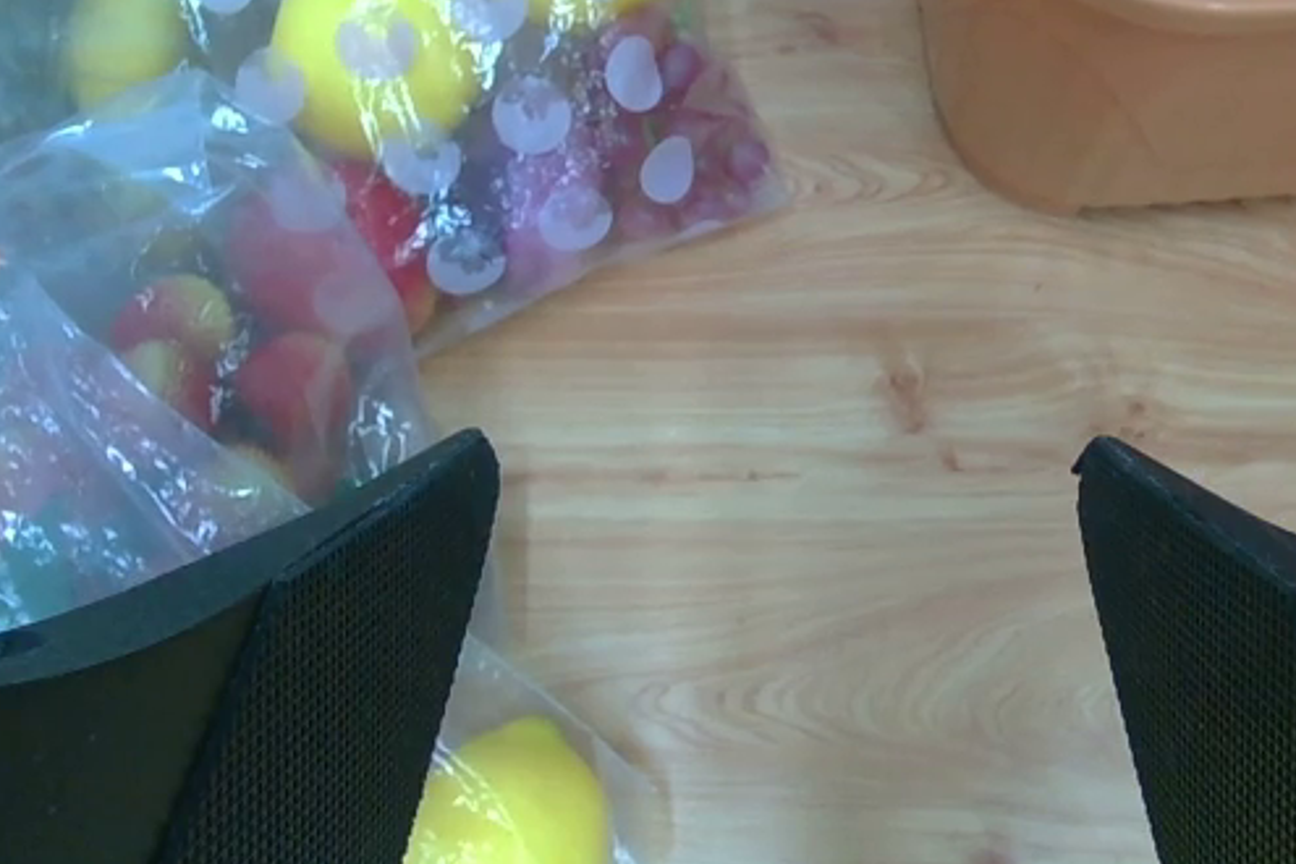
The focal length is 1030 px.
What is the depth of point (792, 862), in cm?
34.3
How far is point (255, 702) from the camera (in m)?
0.08
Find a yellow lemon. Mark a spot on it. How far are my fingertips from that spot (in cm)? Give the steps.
Where the fingertips would meet: at (784, 460), depth ~ 14.9 cm
Yellow lemon: at (375, 48), depth ~ 34.0 cm
Forward = object depth - fingertip depth = 34.0 - 14.9 = 19.1 cm
Right of the fingertips ~ -13.8 cm
Down from the fingertips ~ -11.1 cm
Distance = sqrt(forward**2 + right**2 + down**2) = sqrt(19.1**2 + (-13.8)**2 + (-11.1)**2) = 26.0 cm
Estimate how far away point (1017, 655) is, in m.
0.37
